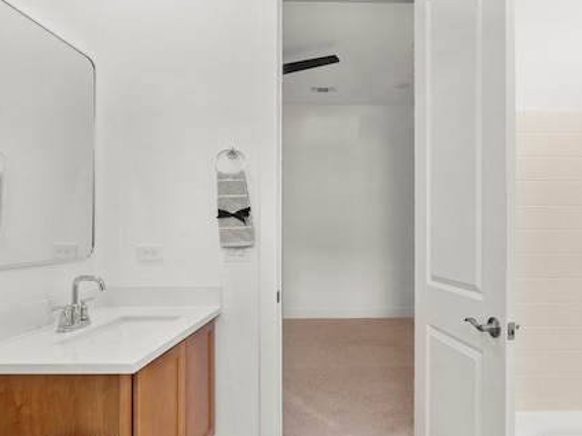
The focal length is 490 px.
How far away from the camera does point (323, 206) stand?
631 cm

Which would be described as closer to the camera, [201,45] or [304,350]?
[201,45]

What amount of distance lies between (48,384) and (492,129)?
1.51 meters

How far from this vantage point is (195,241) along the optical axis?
94.8 inches

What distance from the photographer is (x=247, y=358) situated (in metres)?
2.37

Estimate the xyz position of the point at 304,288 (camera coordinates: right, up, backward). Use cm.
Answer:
(18, -90, -629)

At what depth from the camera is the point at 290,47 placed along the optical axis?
417 cm

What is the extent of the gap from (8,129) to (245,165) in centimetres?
94

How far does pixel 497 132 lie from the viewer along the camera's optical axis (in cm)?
149

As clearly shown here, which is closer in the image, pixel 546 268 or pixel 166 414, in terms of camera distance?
pixel 166 414

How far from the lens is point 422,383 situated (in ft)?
6.87

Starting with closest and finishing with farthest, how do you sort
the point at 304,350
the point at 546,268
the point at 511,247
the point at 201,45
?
the point at 511,247 → the point at 546,268 → the point at 201,45 → the point at 304,350

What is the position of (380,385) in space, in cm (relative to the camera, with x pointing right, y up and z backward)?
(66, -124, -355)

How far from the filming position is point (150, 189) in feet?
7.98

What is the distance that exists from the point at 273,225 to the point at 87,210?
0.82 metres

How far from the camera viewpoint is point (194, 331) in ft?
6.55

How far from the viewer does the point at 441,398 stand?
190cm

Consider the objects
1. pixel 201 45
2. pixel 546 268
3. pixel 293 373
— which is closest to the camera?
pixel 546 268

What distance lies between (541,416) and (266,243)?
57.0 inches

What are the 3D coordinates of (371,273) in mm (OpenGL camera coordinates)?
(1043, -718, -6253)

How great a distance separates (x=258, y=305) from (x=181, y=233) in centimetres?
50

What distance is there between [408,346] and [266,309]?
2804mm

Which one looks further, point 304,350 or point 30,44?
point 304,350
